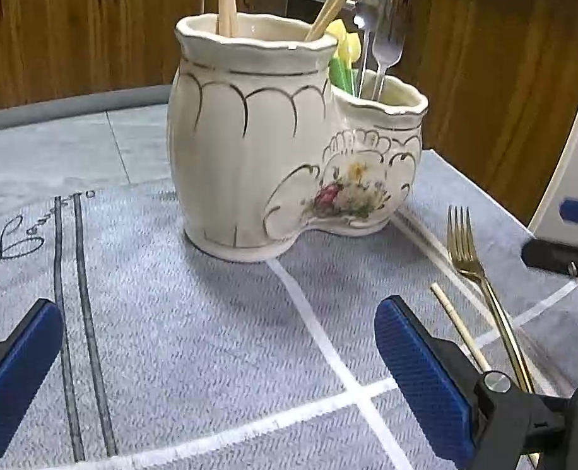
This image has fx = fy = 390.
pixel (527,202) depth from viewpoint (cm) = 51.6
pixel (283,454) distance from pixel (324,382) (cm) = 4.2
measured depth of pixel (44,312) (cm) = 9.1
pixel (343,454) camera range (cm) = 15.2
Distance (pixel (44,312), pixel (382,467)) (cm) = 15.0
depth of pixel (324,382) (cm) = 18.0
